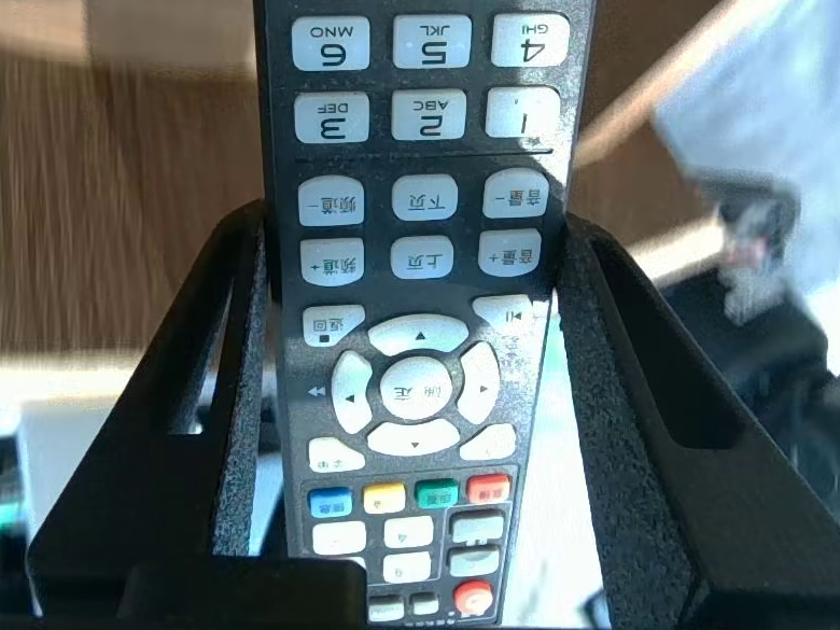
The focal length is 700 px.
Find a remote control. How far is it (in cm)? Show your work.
Location: (422, 135)
Opposite edges: (269, 240), (560, 240)
Size in pixels = 560 - 269 = 291 px
Real size ≈ 5.2 cm
Depth = focal length · real size / size in pixels = 700 · 5.2 / 291 = 12.5 cm
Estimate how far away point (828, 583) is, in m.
0.07
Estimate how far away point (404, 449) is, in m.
0.14
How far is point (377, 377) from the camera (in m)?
0.13
